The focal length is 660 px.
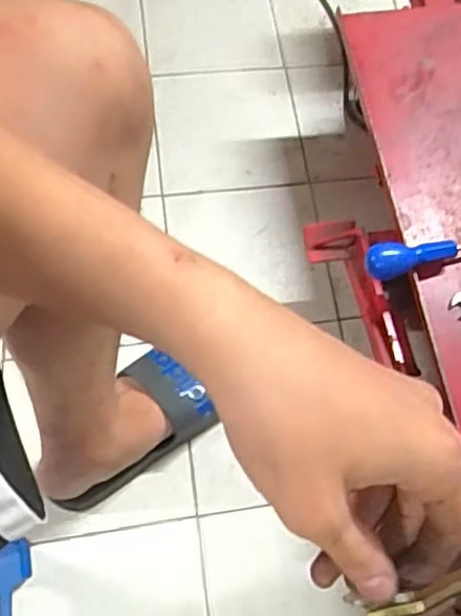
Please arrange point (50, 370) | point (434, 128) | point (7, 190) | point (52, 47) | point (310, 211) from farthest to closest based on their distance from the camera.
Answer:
point (310, 211)
point (434, 128)
point (50, 370)
point (52, 47)
point (7, 190)

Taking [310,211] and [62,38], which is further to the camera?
[310,211]

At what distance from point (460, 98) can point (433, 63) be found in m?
0.051

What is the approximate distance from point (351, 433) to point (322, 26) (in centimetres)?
83.1

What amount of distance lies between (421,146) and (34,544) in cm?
57.7

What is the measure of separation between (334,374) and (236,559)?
20.96 inches

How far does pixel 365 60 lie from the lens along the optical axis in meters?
0.711

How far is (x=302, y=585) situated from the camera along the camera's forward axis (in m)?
0.699

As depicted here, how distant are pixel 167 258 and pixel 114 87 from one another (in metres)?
0.145

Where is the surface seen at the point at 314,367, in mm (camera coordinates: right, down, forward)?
(30, 21, 230)

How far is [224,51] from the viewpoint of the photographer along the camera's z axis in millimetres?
909

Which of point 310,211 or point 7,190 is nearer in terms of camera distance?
point 7,190

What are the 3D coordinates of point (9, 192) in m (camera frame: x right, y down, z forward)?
(-0.080, -0.043, 0.242)

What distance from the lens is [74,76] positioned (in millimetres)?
320

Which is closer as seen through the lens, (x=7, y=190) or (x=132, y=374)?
(x=7, y=190)

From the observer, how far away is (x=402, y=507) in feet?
0.916

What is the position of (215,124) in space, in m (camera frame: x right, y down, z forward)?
(-0.020, -0.251, 0.881)

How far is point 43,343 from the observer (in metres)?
0.496

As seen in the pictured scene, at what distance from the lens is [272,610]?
0.692m

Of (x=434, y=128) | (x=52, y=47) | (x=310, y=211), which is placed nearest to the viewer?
(x=52, y=47)

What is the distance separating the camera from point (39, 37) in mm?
315

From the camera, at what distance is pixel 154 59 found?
0.905 metres
